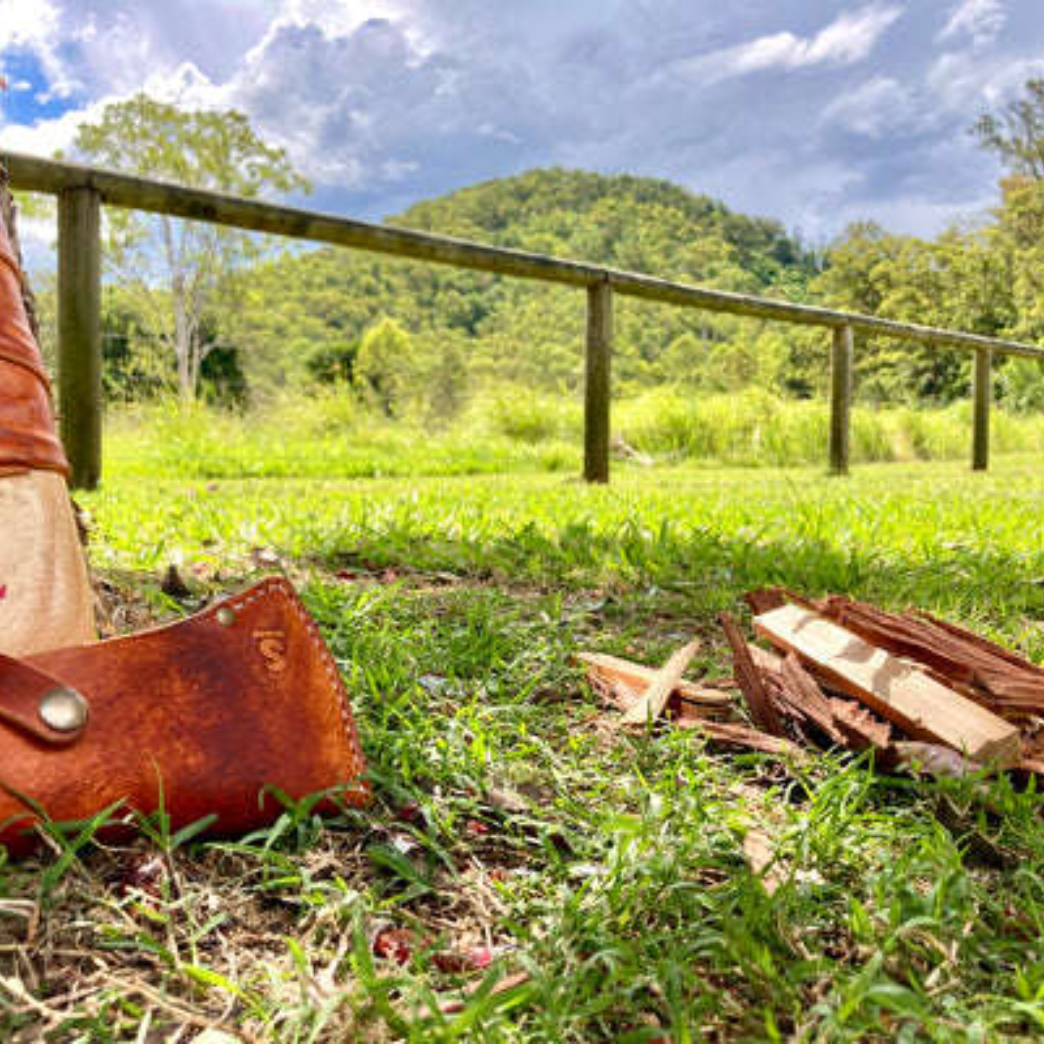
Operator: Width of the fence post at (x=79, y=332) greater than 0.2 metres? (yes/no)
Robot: no
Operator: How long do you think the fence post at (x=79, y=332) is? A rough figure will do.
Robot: About 1.0 metres.
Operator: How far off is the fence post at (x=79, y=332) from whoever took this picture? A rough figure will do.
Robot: The fence post at (x=79, y=332) sits about 3.9 metres away.
